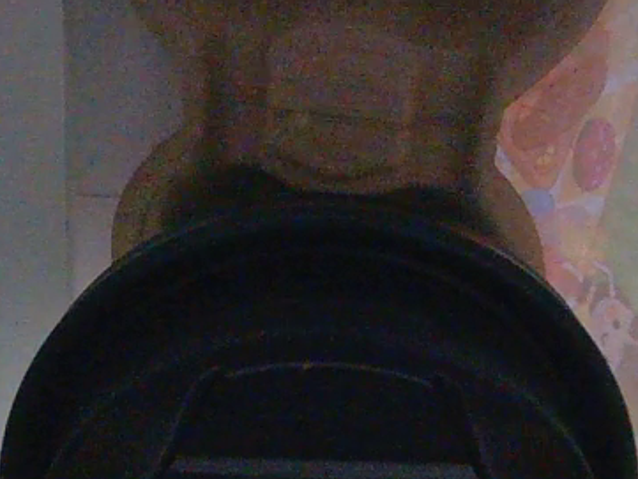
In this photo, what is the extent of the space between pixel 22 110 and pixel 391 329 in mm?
150

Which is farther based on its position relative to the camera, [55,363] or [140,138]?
[140,138]

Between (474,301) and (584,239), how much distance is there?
0.068m

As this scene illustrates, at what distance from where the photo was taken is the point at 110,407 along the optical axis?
0.233 ft

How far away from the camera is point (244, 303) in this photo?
77mm

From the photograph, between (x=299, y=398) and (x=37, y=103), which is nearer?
(x=299, y=398)

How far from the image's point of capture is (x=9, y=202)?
0.631 feet

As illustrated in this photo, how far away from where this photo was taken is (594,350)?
0.284ft

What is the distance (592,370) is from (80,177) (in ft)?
0.497

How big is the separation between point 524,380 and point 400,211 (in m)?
0.025

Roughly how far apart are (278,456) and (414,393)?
16 millimetres

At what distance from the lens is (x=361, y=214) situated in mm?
82

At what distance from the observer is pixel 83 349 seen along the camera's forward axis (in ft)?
0.285

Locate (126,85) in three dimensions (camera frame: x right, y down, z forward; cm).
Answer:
(-5.2, -4.1, 18.8)

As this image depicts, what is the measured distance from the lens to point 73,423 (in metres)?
0.076

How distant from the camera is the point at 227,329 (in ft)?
0.237

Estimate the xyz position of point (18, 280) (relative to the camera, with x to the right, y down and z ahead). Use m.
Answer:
(-0.088, 0.012, 0.200)

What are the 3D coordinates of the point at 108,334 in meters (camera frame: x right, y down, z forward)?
(-0.027, 0.012, 0.086)

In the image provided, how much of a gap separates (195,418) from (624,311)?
0.090 m

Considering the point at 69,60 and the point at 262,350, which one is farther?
the point at 69,60

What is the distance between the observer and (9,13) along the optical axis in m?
0.177

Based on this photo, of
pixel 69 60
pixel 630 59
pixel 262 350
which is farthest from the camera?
pixel 69 60

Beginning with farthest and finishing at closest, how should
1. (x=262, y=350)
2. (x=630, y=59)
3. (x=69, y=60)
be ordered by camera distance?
(x=69, y=60) → (x=630, y=59) → (x=262, y=350)
